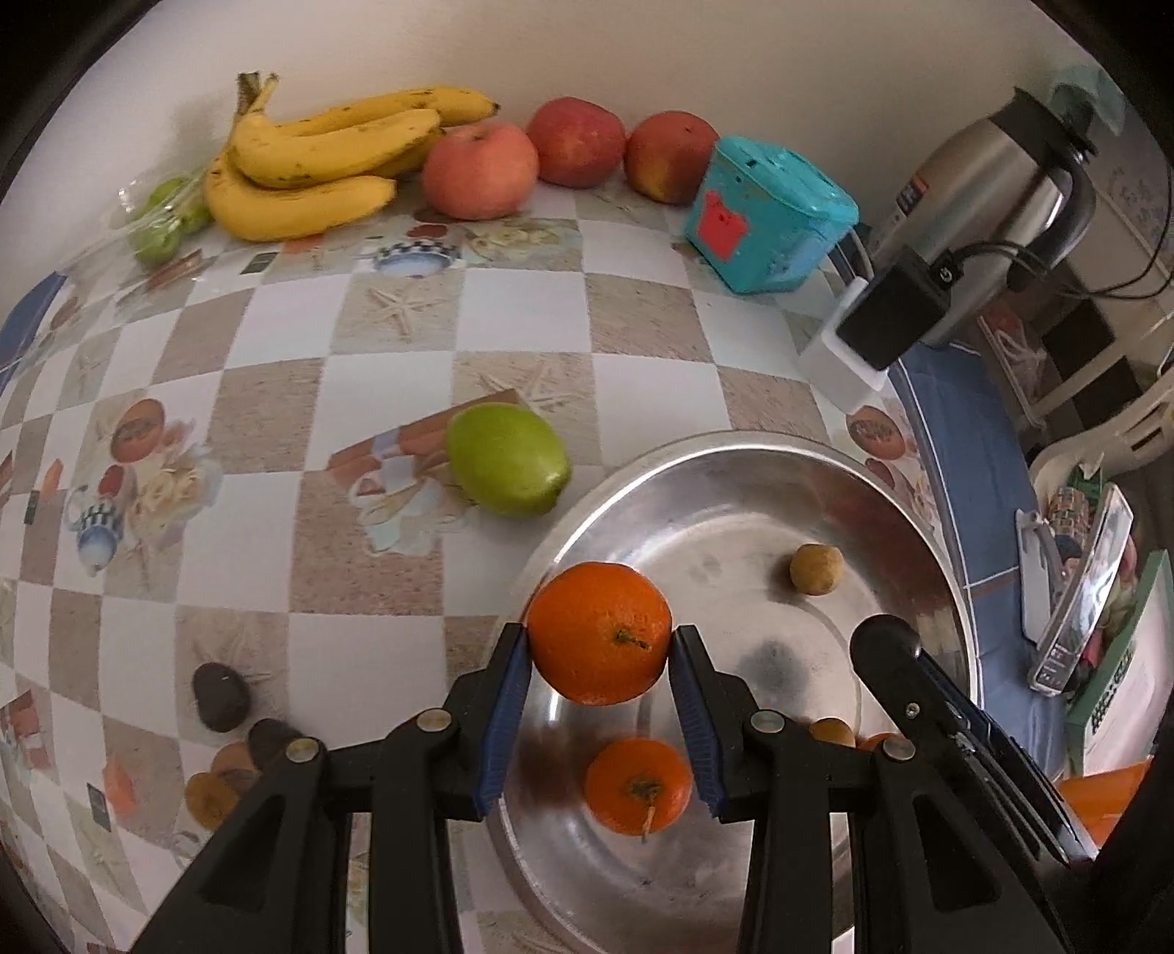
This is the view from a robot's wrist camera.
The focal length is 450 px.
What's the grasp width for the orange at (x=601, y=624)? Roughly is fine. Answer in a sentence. The real-world width of the orange at (x=601, y=624) is close to 4 centimetres.
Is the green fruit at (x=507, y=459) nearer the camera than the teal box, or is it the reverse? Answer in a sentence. Of the green fruit at (x=507, y=459) and the teal box, the lower depth value goes to the green fruit.
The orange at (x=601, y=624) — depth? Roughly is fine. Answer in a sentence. The camera sees the orange at (x=601, y=624) at a depth of 11 centimetres.
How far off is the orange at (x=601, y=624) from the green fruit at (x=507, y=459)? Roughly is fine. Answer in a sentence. The vector from the green fruit at (x=507, y=459) to the orange at (x=601, y=624) has a length of 7 centimetres.
